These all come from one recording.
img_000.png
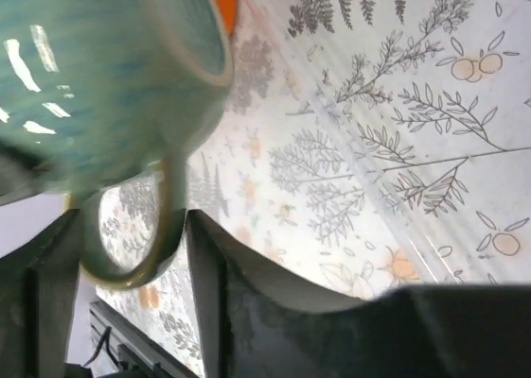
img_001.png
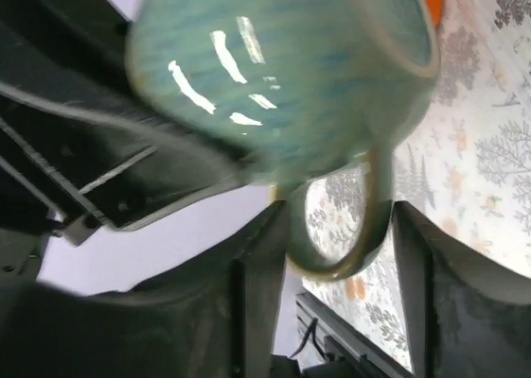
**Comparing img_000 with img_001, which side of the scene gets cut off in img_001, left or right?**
Right

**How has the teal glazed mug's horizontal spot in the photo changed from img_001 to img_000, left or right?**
Left

